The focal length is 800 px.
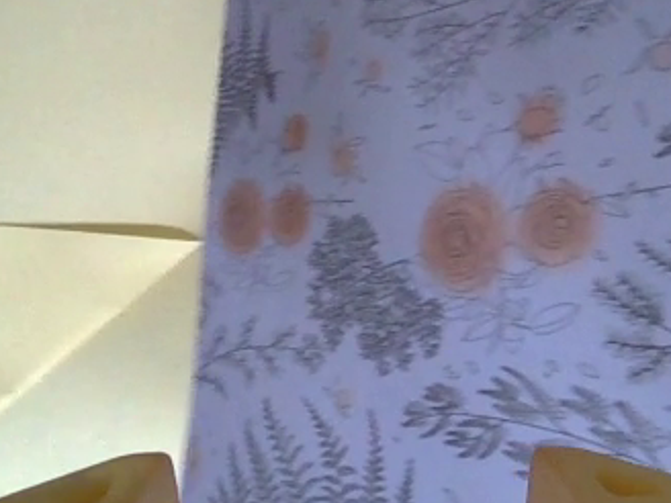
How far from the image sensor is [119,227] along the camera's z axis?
235 millimetres

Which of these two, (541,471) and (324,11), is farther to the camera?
(324,11)

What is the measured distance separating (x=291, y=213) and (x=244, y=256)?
43 millimetres

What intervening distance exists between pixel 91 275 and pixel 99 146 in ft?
0.12

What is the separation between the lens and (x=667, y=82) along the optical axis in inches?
9.48

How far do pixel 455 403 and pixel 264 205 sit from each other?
14.8 cm

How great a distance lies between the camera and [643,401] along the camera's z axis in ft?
0.80

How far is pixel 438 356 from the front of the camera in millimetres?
308

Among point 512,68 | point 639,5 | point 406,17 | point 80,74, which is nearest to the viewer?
point 80,74

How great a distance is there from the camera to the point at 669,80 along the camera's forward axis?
24.0 centimetres

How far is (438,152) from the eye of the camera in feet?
1.02

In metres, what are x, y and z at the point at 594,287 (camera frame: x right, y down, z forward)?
(0.083, 0.011, 0.258)

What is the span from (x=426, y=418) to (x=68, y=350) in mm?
140

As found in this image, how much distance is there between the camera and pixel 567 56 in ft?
0.88

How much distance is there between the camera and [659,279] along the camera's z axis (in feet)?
0.79

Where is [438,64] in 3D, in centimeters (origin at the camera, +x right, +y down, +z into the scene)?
(4.1, -7.5, 31.4)

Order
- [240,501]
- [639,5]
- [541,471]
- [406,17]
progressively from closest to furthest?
1. [541,471]
2. [639,5]
3. [406,17]
4. [240,501]

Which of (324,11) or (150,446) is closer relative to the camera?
(150,446)

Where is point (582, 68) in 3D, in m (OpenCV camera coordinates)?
(0.083, -0.062, 0.264)

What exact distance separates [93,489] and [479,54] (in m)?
0.25

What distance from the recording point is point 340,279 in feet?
1.16

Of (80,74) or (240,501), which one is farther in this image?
(240,501)
